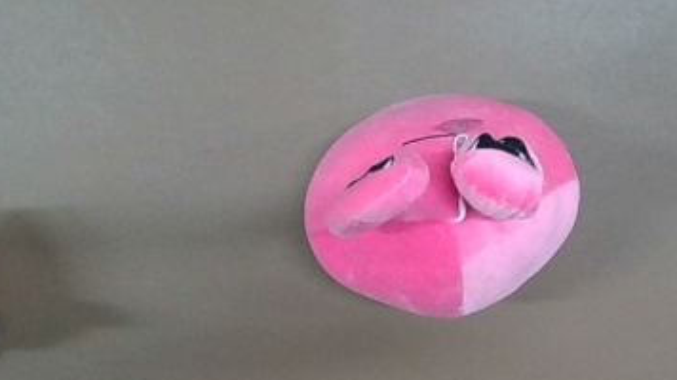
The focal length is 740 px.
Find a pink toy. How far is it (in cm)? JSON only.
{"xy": [442, 200], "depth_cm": 42.4}
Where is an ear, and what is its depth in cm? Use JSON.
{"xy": [394, 181], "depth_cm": 38.0}
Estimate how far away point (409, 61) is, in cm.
55.9
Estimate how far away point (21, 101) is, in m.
0.583
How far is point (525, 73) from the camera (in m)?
0.555
